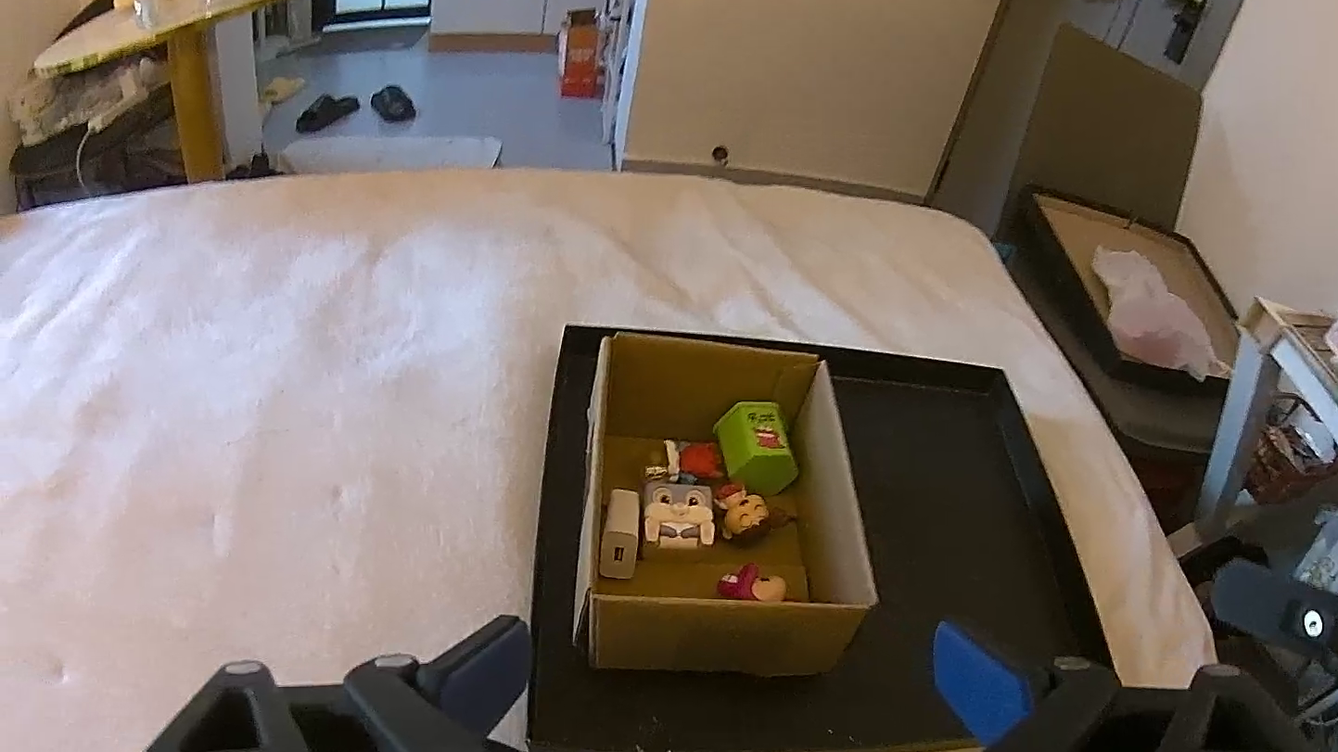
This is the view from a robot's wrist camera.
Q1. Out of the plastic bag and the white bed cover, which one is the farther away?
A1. plastic bag

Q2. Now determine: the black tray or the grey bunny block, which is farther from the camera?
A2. black tray

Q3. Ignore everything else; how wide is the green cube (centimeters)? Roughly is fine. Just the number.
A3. 5

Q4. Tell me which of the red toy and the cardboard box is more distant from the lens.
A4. red toy

